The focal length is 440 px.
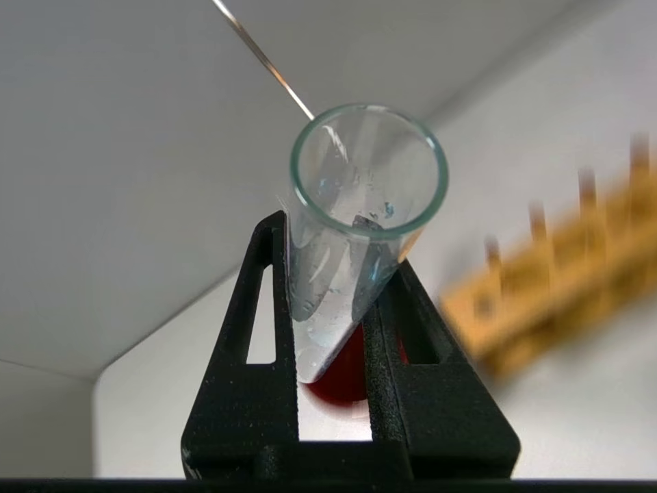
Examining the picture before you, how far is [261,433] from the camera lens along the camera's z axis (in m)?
0.070

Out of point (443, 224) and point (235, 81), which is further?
point (443, 224)

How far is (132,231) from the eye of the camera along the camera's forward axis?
38.6 cm

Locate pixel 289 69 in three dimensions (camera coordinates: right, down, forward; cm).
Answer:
(-3.0, -13.4, 33.1)

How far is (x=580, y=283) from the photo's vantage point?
22.7cm

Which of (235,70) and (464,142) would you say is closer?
(235,70)

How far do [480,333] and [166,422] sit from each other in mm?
340

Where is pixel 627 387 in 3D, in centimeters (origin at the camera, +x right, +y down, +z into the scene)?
(17.3, 8.2, 27.6)

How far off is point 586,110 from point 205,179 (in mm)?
307

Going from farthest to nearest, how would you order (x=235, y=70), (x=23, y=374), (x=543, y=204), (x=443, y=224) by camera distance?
(x=23, y=374), (x=443, y=224), (x=543, y=204), (x=235, y=70)

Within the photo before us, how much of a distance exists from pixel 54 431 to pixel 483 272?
535 mm

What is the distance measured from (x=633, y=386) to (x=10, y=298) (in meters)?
0.491

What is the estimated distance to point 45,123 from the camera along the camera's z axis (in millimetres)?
287

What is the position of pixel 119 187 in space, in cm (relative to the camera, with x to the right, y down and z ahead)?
(-17.3, -4.8, 34.8)

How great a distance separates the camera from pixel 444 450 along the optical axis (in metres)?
0.068

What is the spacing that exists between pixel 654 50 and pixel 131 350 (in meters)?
0.566

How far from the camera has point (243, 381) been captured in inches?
3.10

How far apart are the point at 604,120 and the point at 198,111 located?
303mm

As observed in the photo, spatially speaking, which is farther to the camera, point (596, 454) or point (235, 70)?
point (235, 70)

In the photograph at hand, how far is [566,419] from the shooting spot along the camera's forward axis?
0.283 m

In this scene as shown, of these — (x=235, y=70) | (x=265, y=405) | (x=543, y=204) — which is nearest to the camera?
(x=265, y=405)

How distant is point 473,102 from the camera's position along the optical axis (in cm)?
41.1

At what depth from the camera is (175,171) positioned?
357 mm
